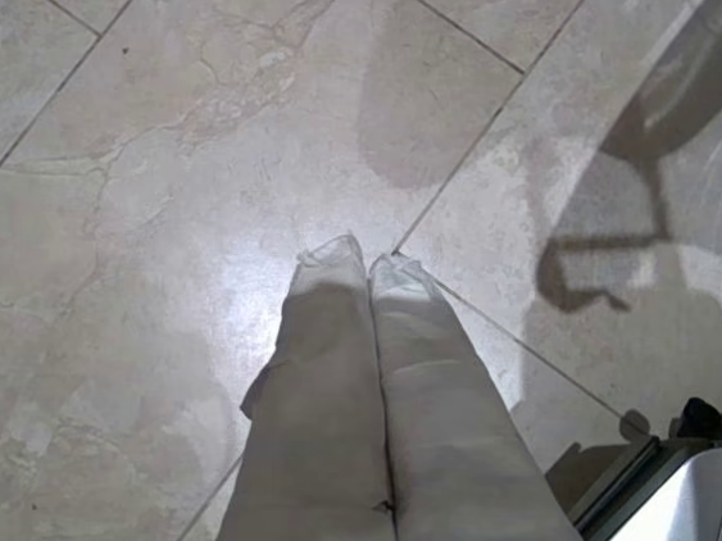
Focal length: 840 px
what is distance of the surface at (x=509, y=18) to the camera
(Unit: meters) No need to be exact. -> 0.79 meters.
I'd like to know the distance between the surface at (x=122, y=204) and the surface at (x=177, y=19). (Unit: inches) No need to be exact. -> 7 inches.
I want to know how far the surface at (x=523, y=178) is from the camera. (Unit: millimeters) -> 769 millimeters.
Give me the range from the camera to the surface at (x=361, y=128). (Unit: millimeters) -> 766 millimeters.
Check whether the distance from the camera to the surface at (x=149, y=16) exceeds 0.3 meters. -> Yep.
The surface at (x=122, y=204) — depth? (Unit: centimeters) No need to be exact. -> 74 centimeters.
